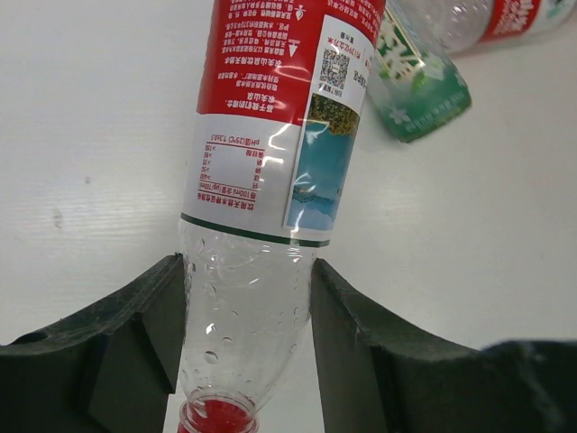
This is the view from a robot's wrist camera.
Question: Measure the straight-line distance from pixel (402, 190) to pixel (321, 140).
1. 25 cm
2. 36 cm
Answer: 1

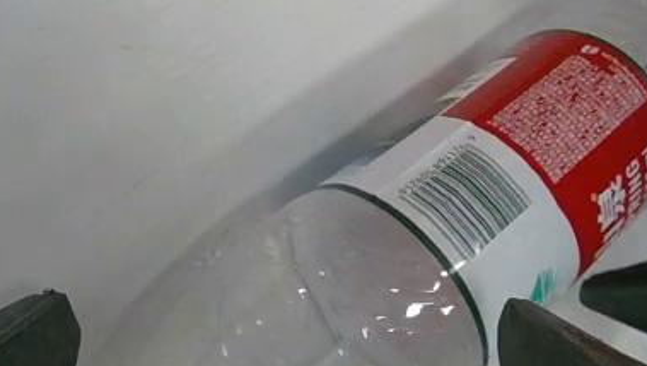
Question: Measure the straight-line distance from pixel (43, 115) to pixel (434, 269).
1. 5 cm
2. 10 cm
Answer: 2

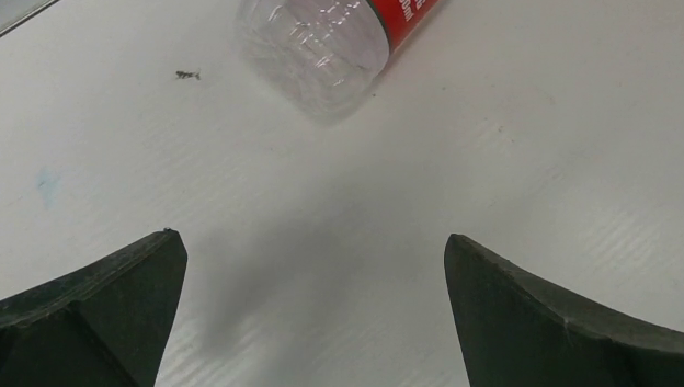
Question: Measure the straight-line distance from pixel (503, 211) to pixel (317, 127).
1. 10 cm
2. 5 cm
Answer: 1

